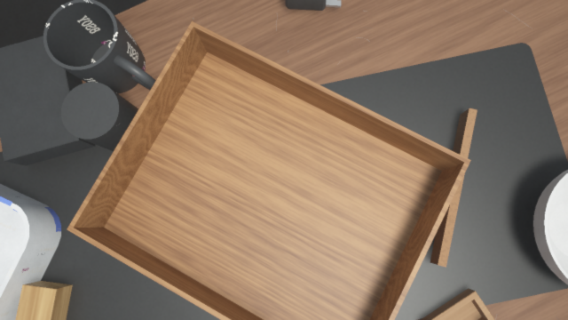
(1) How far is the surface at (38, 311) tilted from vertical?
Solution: 90°.
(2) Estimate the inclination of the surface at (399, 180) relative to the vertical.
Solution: 90°.
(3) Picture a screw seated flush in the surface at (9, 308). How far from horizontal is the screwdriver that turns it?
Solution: 0°.
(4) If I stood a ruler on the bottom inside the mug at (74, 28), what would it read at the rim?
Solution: 0.08 metres.
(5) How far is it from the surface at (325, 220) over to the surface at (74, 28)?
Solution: 0.33 metres.
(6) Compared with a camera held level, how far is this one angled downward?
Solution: 81°.
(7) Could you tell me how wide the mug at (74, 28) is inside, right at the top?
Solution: 0.06 metres.
